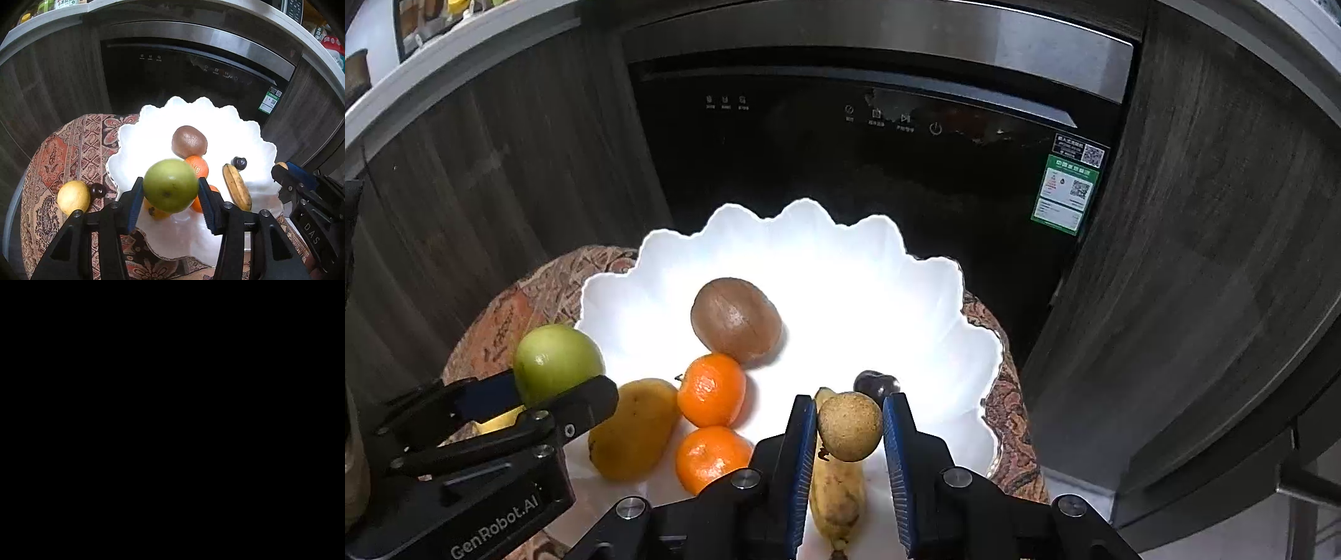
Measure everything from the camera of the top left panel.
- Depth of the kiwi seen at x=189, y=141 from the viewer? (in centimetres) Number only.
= 21.0
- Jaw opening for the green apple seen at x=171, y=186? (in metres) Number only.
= 0.042
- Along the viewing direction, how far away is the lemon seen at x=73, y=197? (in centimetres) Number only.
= 14.0
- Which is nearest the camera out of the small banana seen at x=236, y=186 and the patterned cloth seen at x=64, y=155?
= small banana
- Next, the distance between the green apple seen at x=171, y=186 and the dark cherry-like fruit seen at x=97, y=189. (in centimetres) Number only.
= 15.2
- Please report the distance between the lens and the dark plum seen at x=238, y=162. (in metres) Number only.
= 0.223
